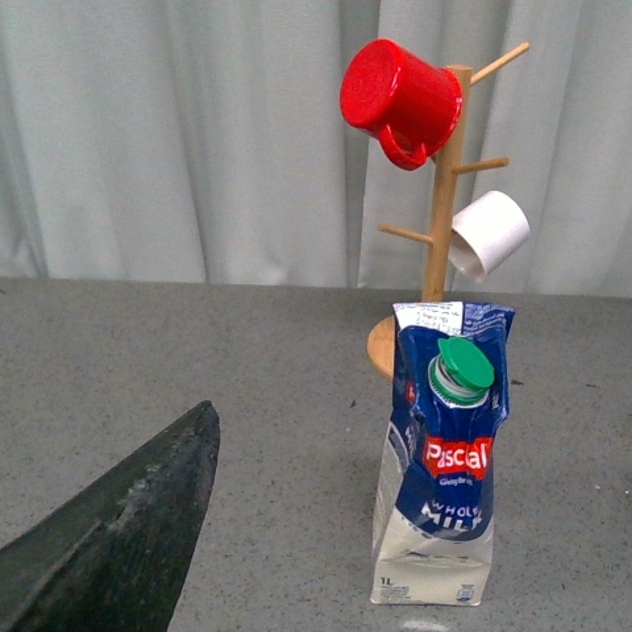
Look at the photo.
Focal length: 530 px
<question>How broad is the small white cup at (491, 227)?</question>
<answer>8.8 cm</answer>
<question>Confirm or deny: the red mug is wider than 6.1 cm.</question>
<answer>yes</answer>
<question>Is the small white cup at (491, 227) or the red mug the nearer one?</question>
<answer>the red mug</answer>
